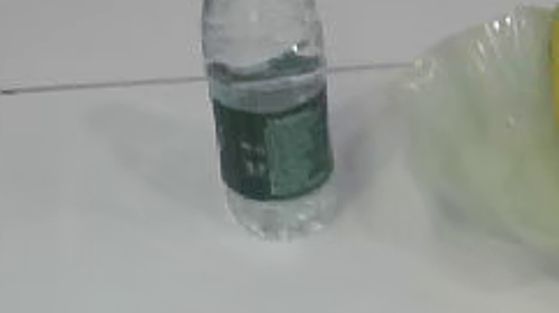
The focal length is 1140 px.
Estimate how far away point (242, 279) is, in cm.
57.4
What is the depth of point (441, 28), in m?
0.76
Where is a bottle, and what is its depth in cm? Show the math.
Pixel: (267, 73)
Opposite edges: (206, 65), (323, 50)
Apparent span = sqrt((323 - 206)^2 + (65 - 50)^2) = 118 px
Actual span: about 5.5 cm
Distance = focal length * actual span / apparent span = 1140 * 5.5 / 118 = 53.1 cm
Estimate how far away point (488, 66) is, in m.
0.65
